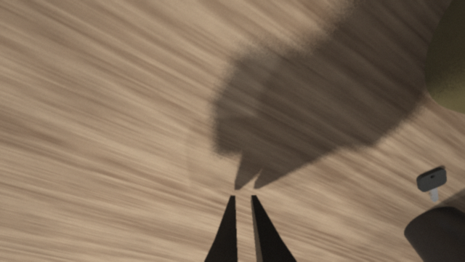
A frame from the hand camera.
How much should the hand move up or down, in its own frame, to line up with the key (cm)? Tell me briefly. You need 0.5cm up.
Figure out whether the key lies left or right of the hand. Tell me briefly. Right!
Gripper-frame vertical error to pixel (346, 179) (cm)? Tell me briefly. Approximately 0.9cm up.
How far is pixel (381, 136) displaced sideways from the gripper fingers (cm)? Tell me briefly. 11.1cm to the right, roughly.
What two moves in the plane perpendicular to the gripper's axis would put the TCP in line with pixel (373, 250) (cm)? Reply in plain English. 16.3cm to the right and 10.7cm down to line up with pixel (373, 250).
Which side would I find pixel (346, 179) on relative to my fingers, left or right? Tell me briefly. From what I can see, right.
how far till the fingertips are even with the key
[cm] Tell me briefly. About 1.3cm, forward only.
